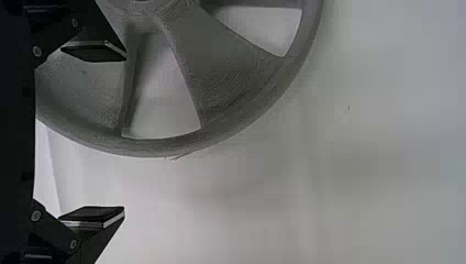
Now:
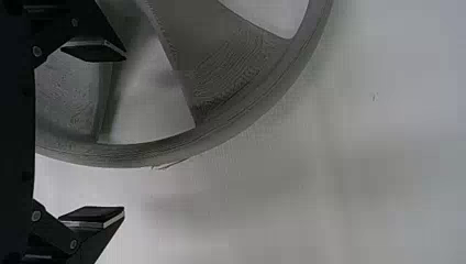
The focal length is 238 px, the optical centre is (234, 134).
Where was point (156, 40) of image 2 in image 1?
[171, 52]
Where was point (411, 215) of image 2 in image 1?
[372, 203]
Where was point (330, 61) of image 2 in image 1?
[314, 74]
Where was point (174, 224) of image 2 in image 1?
[183, 204]
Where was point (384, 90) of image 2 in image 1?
[358, 101]
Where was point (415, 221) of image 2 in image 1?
[375, 208]
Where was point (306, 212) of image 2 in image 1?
[288, 198]
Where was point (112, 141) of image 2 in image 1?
[133, 135]
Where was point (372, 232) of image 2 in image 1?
[339, 215]
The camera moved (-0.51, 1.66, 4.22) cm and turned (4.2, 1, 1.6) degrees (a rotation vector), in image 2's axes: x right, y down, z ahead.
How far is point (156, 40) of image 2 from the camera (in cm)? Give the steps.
Match in image 1: (171, 52)
Lens distortion: small
Without the rotation = (171, 52) rotated by (-4.2, -1, -1.6) degrees = (166, 73)
Shift in y = 73 - 40 = 33 px
Pixels from centre = 73 - 134 = -61 px
Depth = (focal length * move down - pixels from centre * move ahead) / shift = (238 * 1.66 - (-61) * 4.22) / 33 = (395.08 - (-257.42)) / 33 = 652.5 / 33 = 19.8 cm
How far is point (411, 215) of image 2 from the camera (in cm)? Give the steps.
Match in image 1: (372, 203)
Lens distortion: small
Without the rotation = (372, 203) rotated by (-4.2, -1, -1.6) degrees = (372, 218)
Shift in x = 372 - 411 = -39 px
Pixels from centre = 372 - 234 = 138 px
Depth = (focal length * move right - pixels from centre * move ahead) / shift = (238 * (-0.51) - 138 * 4.22) / (-39) = (-121.38 - 582.36) / (-39) = -703.74 / (-39) = 18.0 cm
